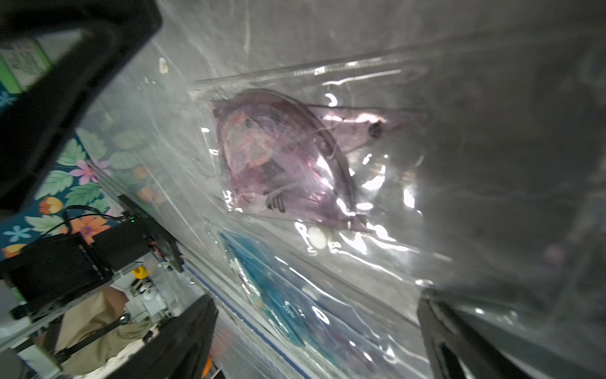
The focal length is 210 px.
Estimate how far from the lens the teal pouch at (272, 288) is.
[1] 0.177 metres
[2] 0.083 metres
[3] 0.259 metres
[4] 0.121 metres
1
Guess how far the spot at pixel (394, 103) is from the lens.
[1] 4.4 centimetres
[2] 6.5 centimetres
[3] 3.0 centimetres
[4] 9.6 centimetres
2
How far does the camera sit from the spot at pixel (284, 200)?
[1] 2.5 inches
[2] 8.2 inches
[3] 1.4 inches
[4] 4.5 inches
4
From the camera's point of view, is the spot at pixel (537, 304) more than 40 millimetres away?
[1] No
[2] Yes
2
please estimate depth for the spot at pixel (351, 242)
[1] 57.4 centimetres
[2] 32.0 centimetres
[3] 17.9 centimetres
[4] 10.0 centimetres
4
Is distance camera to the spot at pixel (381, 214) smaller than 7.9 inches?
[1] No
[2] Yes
2
